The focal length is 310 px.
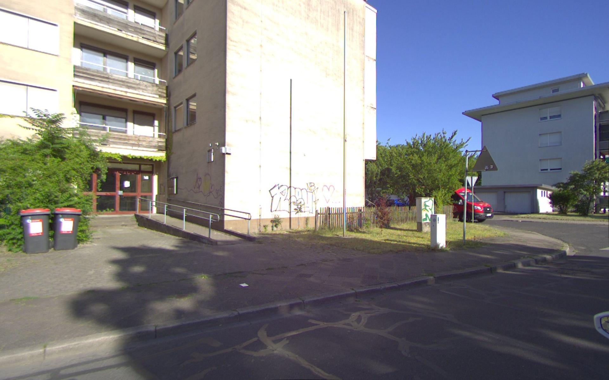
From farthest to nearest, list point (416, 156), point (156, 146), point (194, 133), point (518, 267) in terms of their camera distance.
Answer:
point (416, 156), point (156, 146), point (194, 133), point (518, 267)

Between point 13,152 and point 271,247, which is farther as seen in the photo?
point 13,152

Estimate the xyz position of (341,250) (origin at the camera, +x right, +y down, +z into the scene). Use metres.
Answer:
(0.94, 1.50, 8.48)

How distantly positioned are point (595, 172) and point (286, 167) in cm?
2750

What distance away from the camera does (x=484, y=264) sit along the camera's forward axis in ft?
23.8

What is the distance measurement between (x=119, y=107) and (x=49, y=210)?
9.87 metres

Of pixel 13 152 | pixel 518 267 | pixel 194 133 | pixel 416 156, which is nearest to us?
pixel 518 267

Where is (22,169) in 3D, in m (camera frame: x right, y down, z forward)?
(-7.59, -0.59, 8.35)

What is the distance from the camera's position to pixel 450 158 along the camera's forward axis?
1950 cm

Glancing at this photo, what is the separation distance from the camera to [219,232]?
11.1m

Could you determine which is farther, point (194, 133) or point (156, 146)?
point (156, 146)

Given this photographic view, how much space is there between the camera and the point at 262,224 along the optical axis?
1283 cm

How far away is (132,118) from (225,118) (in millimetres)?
8303

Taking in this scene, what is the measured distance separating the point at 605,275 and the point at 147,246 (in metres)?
10.8

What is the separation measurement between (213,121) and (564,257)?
40.5ft

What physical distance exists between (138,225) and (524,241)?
15.7m

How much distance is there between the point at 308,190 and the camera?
575 inches

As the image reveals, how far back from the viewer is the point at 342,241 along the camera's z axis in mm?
9623

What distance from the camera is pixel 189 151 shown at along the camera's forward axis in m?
14.1

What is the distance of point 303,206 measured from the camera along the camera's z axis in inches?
567

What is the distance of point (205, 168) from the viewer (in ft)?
42.2

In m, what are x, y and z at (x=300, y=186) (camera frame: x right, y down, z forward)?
(-0.30, -0.24, 14.31)
